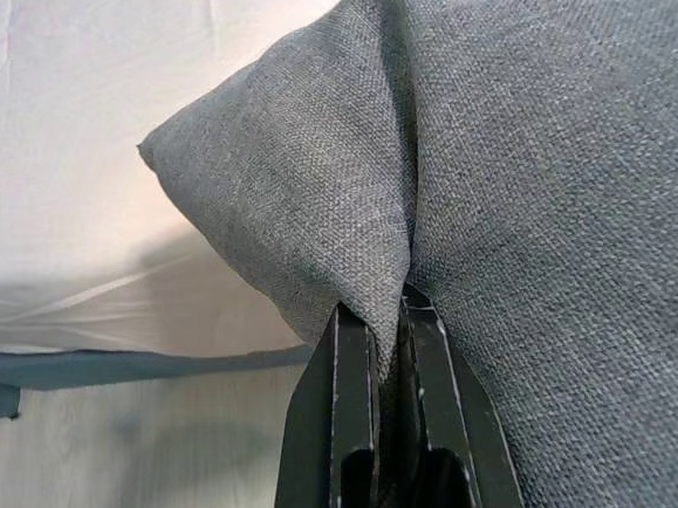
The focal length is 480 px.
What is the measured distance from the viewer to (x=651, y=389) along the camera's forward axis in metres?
0.071

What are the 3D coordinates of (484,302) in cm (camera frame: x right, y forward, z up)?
(2.7, 9.0, -0.9)

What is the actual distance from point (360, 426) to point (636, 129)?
0.068 meters

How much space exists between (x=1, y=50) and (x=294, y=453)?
63.0 centimetres

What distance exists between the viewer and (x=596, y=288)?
7.8 centimetres

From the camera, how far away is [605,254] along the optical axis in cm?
7.9

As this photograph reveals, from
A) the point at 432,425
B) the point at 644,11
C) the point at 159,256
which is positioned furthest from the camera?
the point at 159,256

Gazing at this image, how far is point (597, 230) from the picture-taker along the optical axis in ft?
0.263

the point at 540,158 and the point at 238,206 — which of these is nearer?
the point at 540,158

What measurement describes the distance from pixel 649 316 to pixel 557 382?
0.057 feet

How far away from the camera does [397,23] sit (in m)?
0.111

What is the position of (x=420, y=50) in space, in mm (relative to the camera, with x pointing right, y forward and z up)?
(18, 103, 44)

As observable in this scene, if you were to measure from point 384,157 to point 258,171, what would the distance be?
0.033m

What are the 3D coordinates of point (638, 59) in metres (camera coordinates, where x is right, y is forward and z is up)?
(0.055, 0.086, 0.036)

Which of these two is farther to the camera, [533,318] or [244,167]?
[244,167]

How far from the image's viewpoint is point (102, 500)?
70.0 cm

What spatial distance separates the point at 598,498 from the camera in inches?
2.72

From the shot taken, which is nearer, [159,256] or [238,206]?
[238,206]

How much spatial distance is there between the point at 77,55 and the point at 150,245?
254mm

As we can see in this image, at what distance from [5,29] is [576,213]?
66.0cm

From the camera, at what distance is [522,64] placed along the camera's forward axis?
0.307 feet

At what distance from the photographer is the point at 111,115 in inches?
18.40

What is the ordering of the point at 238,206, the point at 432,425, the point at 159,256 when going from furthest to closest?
the point at 159,256 → the point at 238,206 → the point at 432,425
